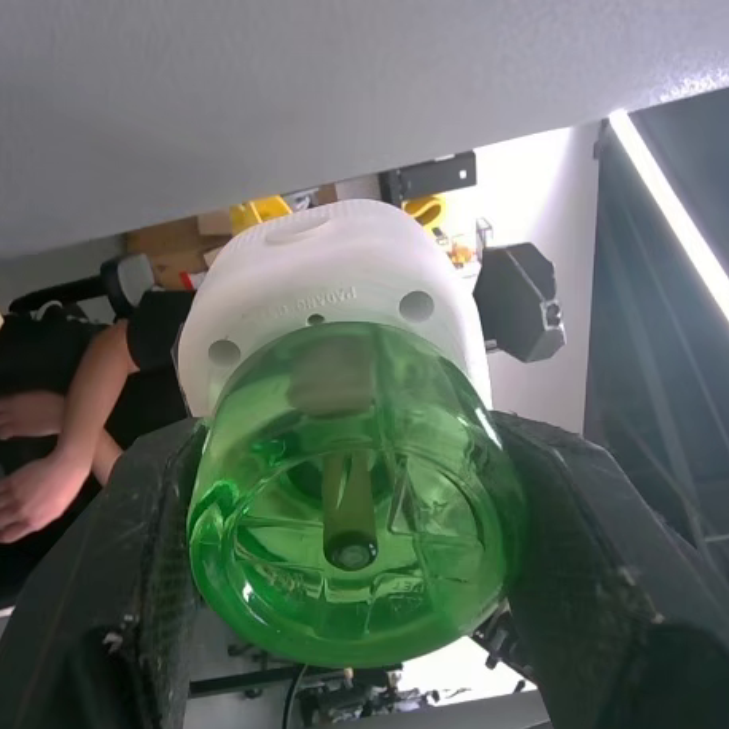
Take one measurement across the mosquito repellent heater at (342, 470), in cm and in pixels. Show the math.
True span ≈ 7.7 cm
Edges: (281, 218), (389, 663)
Span in pixels = sqrt((389 - 281)^2 + (663 - 218)^2) = 458 px
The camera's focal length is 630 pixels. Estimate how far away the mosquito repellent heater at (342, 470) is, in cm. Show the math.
Depth = focal length * true span / span in pixels = 630 * 7.7 / 458 = 10.6 cm
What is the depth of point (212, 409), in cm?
11.3
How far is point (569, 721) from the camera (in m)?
0.071
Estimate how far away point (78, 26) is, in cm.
59.7
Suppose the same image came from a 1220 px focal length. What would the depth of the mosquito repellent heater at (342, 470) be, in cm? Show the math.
Depth = focal length * true span / span in pixels = 1220 * 7.7 / 458 = 20.5 cm
